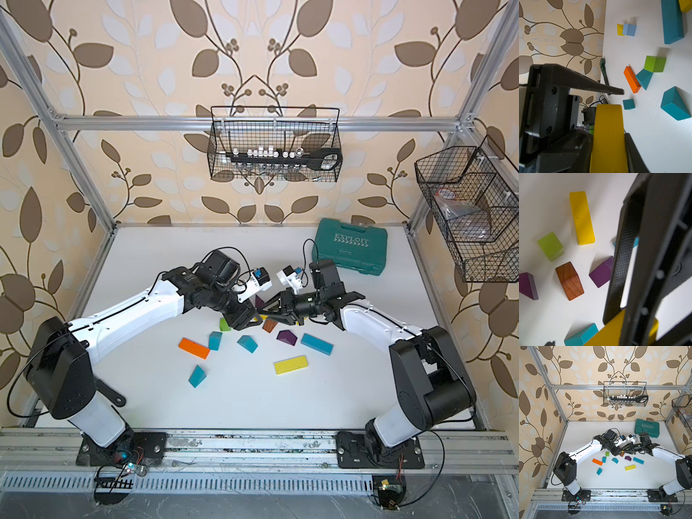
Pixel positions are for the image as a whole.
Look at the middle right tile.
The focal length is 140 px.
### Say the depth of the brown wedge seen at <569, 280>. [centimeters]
20.5

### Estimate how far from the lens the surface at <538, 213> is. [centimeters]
24.1

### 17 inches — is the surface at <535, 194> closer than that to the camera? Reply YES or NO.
YES

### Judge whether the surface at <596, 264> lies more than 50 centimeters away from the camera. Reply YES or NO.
NO

